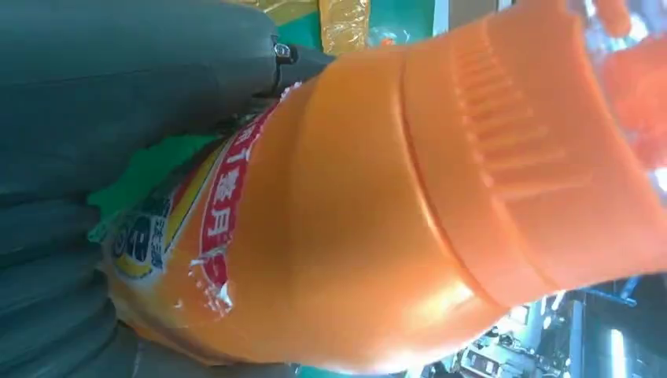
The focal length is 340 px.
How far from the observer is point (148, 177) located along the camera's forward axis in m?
0.255

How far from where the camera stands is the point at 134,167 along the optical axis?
24.7 cm

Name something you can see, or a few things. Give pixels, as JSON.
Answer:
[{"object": "bottle", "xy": [353, 213]}]
